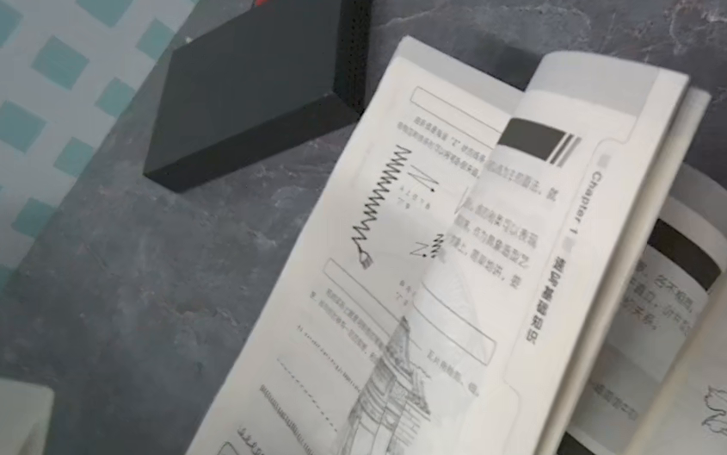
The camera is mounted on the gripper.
Q: depth of the spot at pixel column 710, row 371
A: 0.173 m.
Q: Report the depth value at the spot at pixel column 446, row 352.
A: 0.184 m.
Q: Tell me the distance between the spot at pixel column 446, row 352 and the spot at pixel column 637, row 117.
A: 0.089 m.
Q: Range to the spot at pixel column 637, row 117?
A: 0.154 m.
Q: Check whether the distance from the camera to the spot at pixel column 476, row 429 exceeds 0.21 m. (yes/no)
A: No.
Q: I'm trying to figure out if the spot at pixel column 343, row 126 or the spot at pixel column 563, row 265 is closer to the camera. Which?
A: The spot at pixel column 563, row 265.
